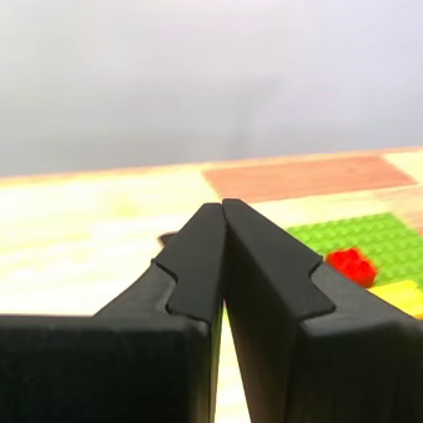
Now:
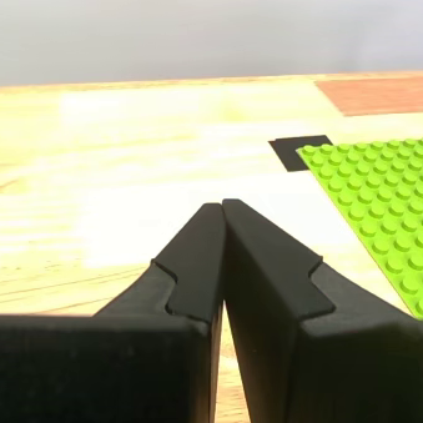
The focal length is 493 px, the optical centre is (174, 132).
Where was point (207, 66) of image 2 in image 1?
[108, 139]
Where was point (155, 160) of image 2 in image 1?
[49, 263]
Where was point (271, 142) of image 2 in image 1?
[160, 238]
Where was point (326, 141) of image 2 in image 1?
hidden
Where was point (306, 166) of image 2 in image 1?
hidden
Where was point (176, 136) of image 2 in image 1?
[70, 235]
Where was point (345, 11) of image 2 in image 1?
[235, 87]
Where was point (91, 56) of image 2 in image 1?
out of view
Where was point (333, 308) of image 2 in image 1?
on the gripper
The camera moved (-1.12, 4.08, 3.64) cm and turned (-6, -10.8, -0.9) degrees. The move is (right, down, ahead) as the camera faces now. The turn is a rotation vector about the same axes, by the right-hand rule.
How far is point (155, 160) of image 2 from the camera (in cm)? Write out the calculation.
Same point in image 1: (49, 263)
Lens distortion: small
Corrected for the turn = (49, 263) rotated by (6, 10.8, 0.9) degrees = (145, 205)
Parallax in y = 205 - 160 = 45 px
Pixels from centre = 205 - 132 = 73 px
Depth = (focal length * move down - pixels from centre * move ahead) / parallax = (493 * 4.08 - 73 * 3.64) / 45 = (2011.44 - 265.72) / 45 = 1745.72 / 45 = 38.8 cm
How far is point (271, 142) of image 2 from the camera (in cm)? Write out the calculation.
Same point in image 1: (160, 238)
Lens distortion: small
Corrected for the turn = (160, 238) rotated by (6, 10.8, 0.9) degrees = (252, 186)
Parallax in y = 186 - 142 = 44 px
Pixels from centre = 186 - 132 = 54 px
Depth = (focal length * move down - pixels from centre * move ahead) / parallax = (493 * 4.08 - 54 * 3.64) / 44 = (2011.44 - 196.56) / 44 = 1814.88 / 44 = 41.2 cm
